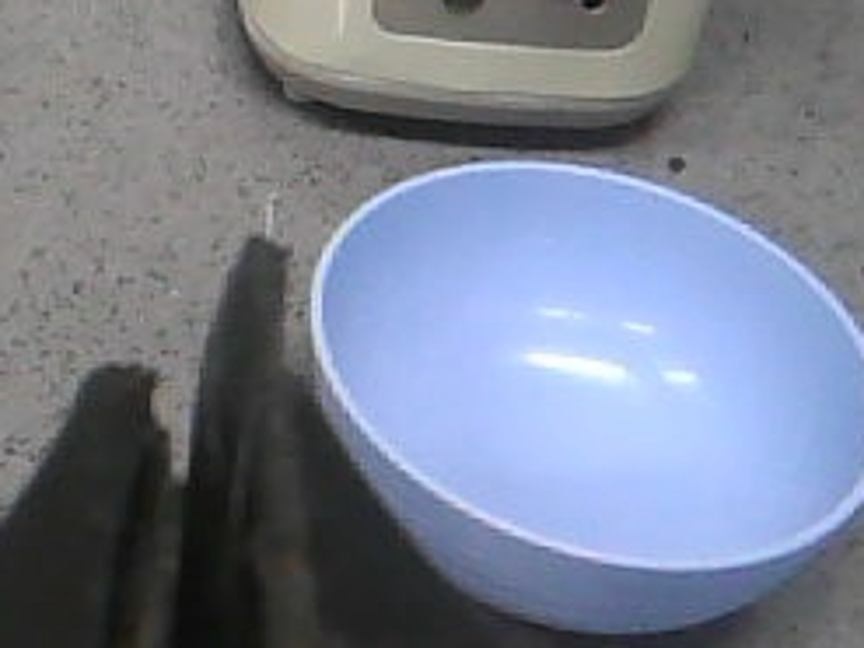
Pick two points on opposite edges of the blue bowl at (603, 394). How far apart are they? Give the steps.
True size ≈ 13.2 cm
Edge pixels: (393, 187), (786, 580)
Apparent size = √((786 - 393)² + (580 - 187)²) = 556 px
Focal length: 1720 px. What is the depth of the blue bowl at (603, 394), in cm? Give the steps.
Distance = focal length · true size / apparent size = 1720 · 13.2 / 556 = 40.8 cm
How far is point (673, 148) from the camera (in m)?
0.561
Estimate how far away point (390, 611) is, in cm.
8.2
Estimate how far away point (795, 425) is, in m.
0.417
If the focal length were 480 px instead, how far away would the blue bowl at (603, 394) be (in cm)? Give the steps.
Distance = focal length · true size / apparent size = 480 · 13.2 / 556 = 11.4 cm
